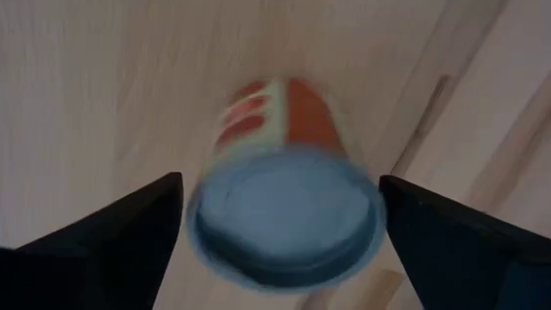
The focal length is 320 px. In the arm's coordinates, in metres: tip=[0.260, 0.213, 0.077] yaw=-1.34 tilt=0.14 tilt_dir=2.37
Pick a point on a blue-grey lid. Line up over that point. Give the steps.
Blue-grey lid: at (281, 213)
Where the gripper would land: (289, 192)
Gap right in the picture ≈ -0.002 m
Gap up in the picture ≈ -0.004 m
Picture right, in the arm's axes = (cos(yaw), sin(yaw)) = (cos(-1.34), sin(-1.34)) = (0.229, -0.973)
Picture up, in the arm's axes = (-sin(yaw), cos(yaw)) = (0.973, 0.229)
Move = gap right · picture right + gap up · picture up = -0.002 · (0.229, -0.973) + (-0.004) · (0.973, 0.229) = (-0.004, 0.001) m
New position = tip + move = (0.260, 0.213) + (-0.004, 0.001) = (0.256, 0.214) m
Length of the move = √((-0.004)² + 0.001²) = 0.004 m
Already lined up (within 0.02 m)? 0.004 < 0.02, so yes
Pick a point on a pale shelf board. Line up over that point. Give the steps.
Pale shelf board: at (91, 74)
Where the gripper would land: (289, 192)
Gap right in the picture ≈ -0.093 m
Gap up in the picture ≈ 0.030 m
Picture right, in the arm's axes = (cos(yaw), sin(yaw)) = (cos(-1.34), sin(-1.34)) = (0.229, -0.973)
Picture up, in the arm's axes = (-sin(yaw), cos(yaw)) = (0.973, 0.229)
Move = gap right · picture right + gap up · picture up = -0.093 · (0.229, -0.973) + 0.030 · (0.973, 0.229) = (0.008, 0.097) m
New position = tip + move = (0.260, 0.213) + (0.008, 0.097) = (0.268, 0.310) m
Length of the move = √(0.008² + 0.097²) = 0.097 m
Already lined up (within 0.02 m)? 0.097 ≥ 0.02, so no
